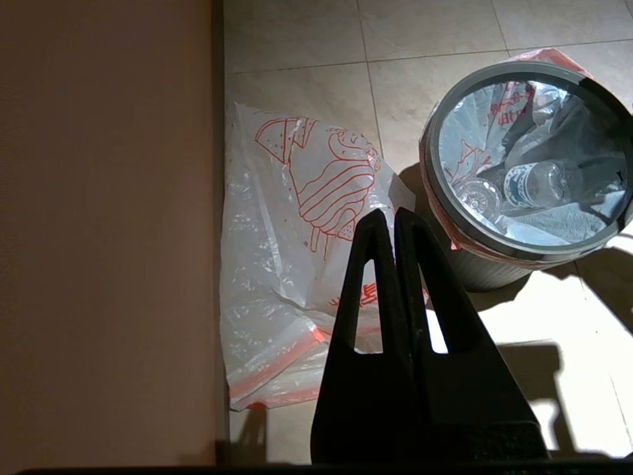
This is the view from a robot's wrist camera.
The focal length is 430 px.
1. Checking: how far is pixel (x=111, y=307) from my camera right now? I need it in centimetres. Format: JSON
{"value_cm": 31.4}
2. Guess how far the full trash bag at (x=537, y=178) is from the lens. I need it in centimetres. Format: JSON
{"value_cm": 52.0}
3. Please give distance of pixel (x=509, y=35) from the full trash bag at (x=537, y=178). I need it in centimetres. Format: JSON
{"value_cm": 58.6}
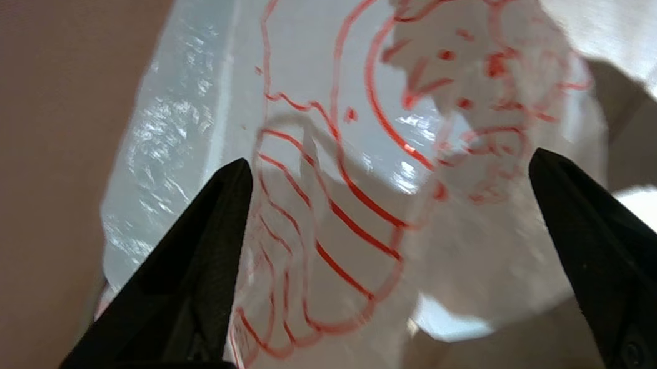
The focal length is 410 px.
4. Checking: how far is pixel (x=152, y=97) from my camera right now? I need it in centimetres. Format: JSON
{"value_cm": 29.1}
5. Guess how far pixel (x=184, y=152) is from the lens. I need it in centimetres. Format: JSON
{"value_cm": 29.0}
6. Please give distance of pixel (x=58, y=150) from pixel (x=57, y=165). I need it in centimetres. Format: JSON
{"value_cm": 1.2}
